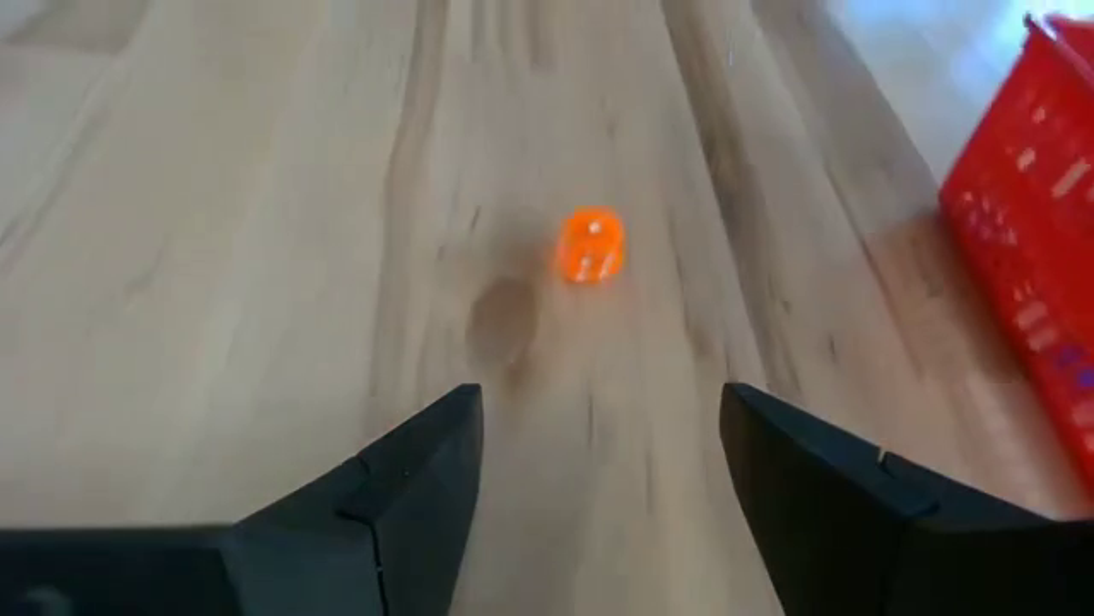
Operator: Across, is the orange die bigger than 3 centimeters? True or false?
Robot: false
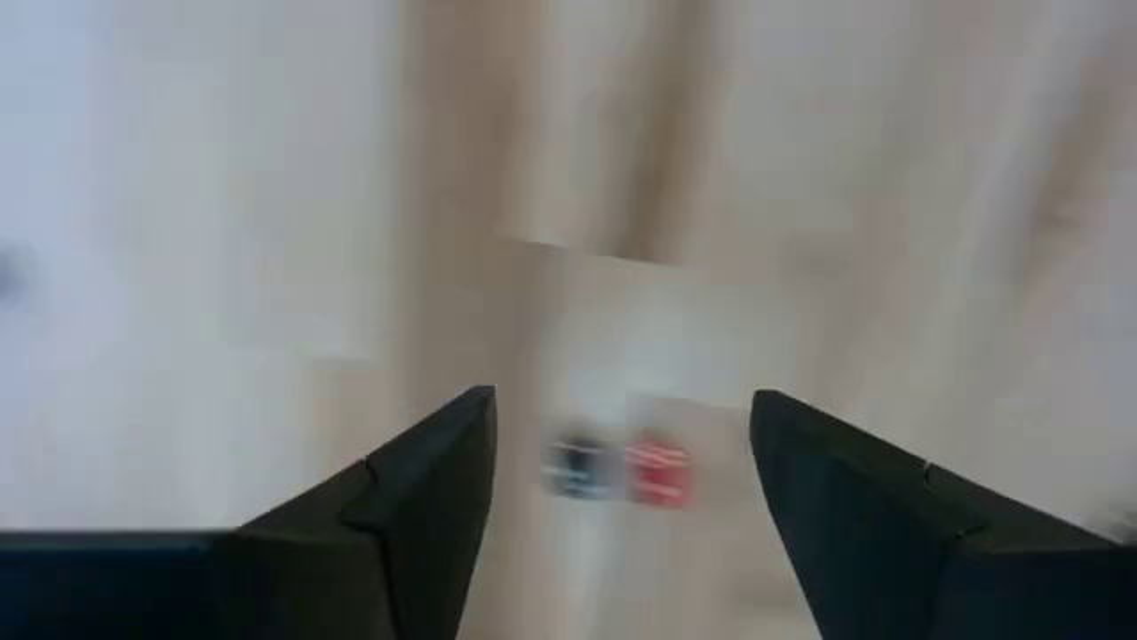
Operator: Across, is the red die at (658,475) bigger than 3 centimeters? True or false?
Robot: false
